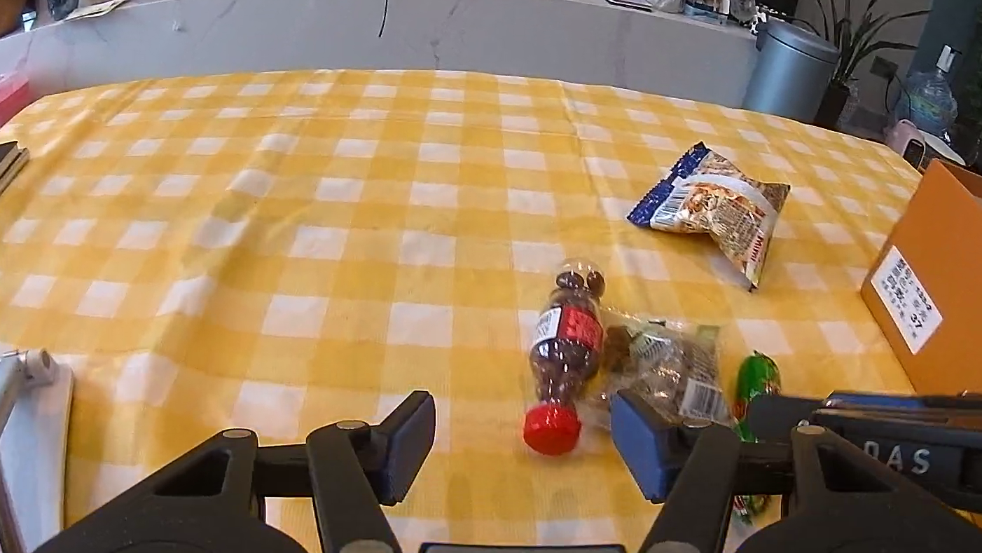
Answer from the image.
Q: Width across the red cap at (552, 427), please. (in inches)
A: It's about 0.8 inches across.
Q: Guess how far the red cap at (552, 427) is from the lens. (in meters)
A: I'd say 0.188 meters.
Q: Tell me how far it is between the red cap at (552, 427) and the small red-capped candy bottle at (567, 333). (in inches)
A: 1.6 inches
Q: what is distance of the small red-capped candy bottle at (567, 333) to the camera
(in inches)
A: Close to 8.4 inches.
